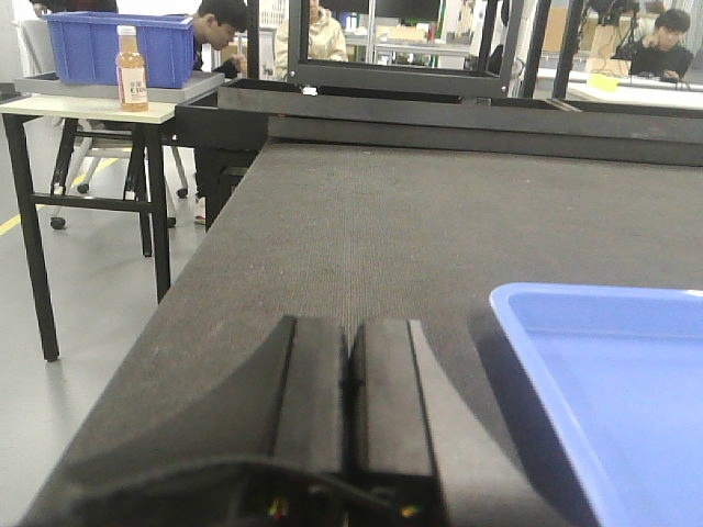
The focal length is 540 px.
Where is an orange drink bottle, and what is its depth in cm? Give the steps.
Pixel: (133, 68)
Edge pixels: (127, 27), (134, 111)
Size in pixels = sqrt((134 - 127)^2 + (111 - 27)^2) = 84 px
Actual size ≈ 18.3 cm
Distance = focal length * actual size / size in pixels = 540 * 18.3 / 84 = 117.6 cm
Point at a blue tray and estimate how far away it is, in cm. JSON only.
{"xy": [615, 384], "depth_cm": 37.3}
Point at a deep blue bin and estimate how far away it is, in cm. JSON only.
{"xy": [115, 49], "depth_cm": 131.0}
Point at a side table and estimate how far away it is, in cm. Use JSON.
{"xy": [89, 108], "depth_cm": 129.3}
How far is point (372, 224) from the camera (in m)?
0.630
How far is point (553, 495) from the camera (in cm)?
27.6
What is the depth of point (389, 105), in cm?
98.4
